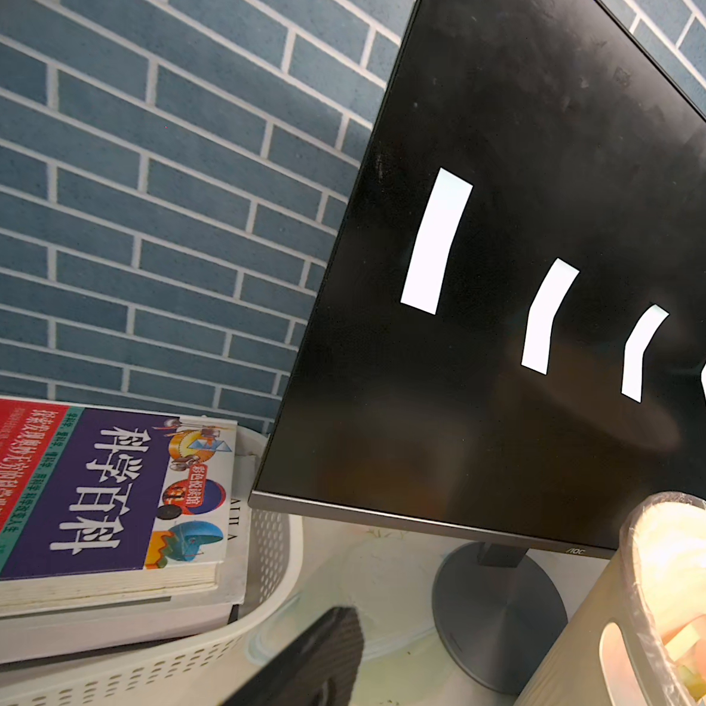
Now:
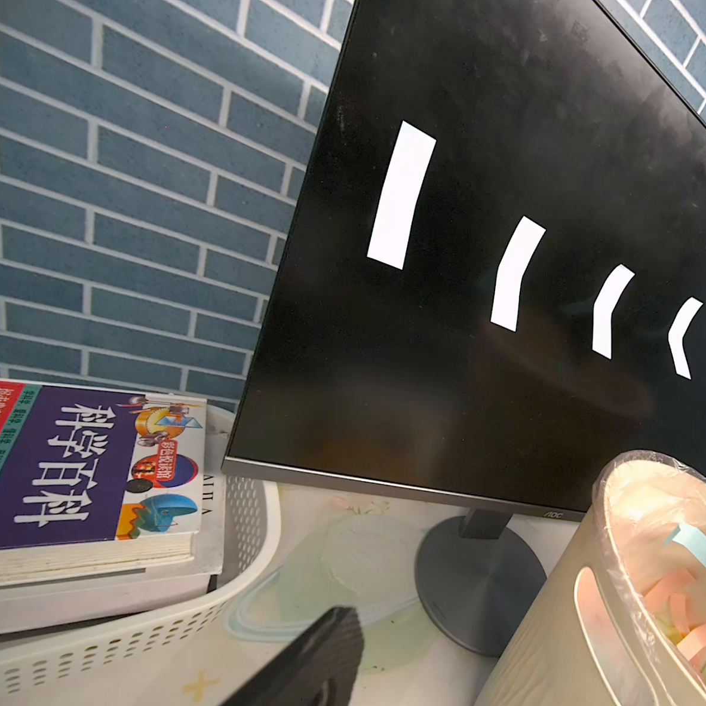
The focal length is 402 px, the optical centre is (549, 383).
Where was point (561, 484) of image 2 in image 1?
[584, 518]
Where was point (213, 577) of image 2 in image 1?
[235, 606]
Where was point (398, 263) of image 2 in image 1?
[430, 309]
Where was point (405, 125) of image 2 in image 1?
[442, 172]
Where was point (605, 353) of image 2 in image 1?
[635, 396]
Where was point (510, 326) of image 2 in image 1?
[540, 368]
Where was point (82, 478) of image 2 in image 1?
[116, 504]
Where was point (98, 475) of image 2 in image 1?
[131, 501]
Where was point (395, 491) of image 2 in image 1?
[417, 526]
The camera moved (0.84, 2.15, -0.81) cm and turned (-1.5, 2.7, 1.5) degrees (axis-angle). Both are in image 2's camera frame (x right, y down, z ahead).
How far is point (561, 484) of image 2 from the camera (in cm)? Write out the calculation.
Same point in image 1: (584, 518)
Lens distortion: small, but non-square pixels can throw off triangulation
Depth by eye: about 44.5 cm
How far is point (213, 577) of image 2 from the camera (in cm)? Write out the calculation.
Same point in image 1: (235, 606)
Lens distortion: small, but non-square pixels can throw off triangulation
Depth by eye: about 34.5 cm
